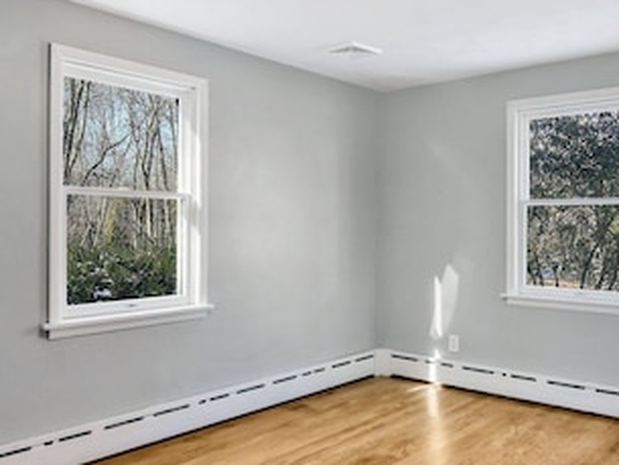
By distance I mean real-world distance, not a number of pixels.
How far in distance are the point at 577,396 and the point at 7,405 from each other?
365cm

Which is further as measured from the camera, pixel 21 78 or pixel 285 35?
pixel 285 35

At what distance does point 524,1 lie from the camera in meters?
3.34

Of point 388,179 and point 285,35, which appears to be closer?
point 285,35

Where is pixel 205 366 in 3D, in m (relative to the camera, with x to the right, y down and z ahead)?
(-0.67, 0.86, 4.03)

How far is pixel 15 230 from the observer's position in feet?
10.1

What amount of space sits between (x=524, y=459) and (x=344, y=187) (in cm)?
250

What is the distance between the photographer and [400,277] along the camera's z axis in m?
5.40

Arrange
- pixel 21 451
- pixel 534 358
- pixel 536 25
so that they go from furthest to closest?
pixel 534 358 > pixel 536 25 > pixel 21 451

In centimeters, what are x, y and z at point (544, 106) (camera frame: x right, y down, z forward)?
(170, -91, 462)

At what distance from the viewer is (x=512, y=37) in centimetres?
397

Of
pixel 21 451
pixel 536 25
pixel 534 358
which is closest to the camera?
pixel 21 451

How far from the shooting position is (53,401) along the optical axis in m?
3.23

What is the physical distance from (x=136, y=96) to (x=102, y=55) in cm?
36

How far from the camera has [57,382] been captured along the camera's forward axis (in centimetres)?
325

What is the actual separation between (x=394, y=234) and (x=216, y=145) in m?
1.97

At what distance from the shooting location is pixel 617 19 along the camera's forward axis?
3.63 m

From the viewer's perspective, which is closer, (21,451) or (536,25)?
(21,451)

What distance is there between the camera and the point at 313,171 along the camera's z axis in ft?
16.0

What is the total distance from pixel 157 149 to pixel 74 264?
2.92 ft

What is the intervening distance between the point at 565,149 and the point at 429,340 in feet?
6.01

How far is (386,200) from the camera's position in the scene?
5485 millimetres

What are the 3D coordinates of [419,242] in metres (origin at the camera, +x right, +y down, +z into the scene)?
(0.91, 0.08, 5.28)
